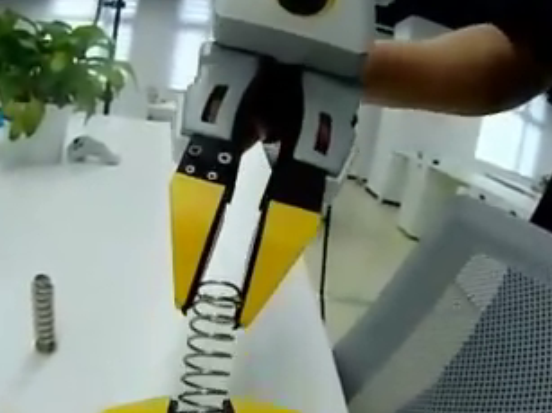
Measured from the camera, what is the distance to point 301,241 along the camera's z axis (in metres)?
0.136

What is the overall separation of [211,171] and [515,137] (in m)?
5.388

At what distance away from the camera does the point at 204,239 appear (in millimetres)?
128

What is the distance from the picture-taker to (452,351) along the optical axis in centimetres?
23.5

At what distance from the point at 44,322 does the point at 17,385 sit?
0.048 m

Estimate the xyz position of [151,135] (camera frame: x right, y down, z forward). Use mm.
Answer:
(-452, -267, 1335)

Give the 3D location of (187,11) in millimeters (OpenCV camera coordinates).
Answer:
(-1076, -2627, 4517)

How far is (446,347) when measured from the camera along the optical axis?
240 mm

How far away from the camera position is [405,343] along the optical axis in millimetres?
274

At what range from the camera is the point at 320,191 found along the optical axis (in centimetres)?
14.9

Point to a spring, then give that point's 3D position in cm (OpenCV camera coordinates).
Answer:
[44, 315], at (-14.8, 7.0, 20.5)

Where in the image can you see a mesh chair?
(542,390)

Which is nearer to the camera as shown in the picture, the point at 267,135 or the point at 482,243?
the point at 267,135

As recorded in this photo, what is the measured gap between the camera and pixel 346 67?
0.178 meters

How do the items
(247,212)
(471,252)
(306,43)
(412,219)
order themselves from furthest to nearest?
(412,219), (247,212), (471,252), (306,43)

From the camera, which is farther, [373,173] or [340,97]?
[373,173]

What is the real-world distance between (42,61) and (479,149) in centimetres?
491.2

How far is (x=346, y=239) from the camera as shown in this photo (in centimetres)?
322.2

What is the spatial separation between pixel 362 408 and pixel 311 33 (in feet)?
0.898
